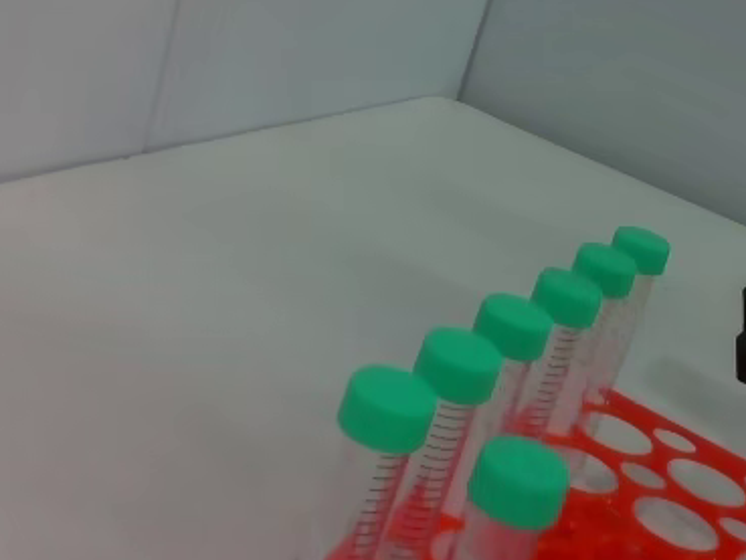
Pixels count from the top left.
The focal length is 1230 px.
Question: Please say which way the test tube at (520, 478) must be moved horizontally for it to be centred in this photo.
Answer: left

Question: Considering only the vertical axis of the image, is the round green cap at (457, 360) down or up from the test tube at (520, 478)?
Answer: up

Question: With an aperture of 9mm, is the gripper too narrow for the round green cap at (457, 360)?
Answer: yep

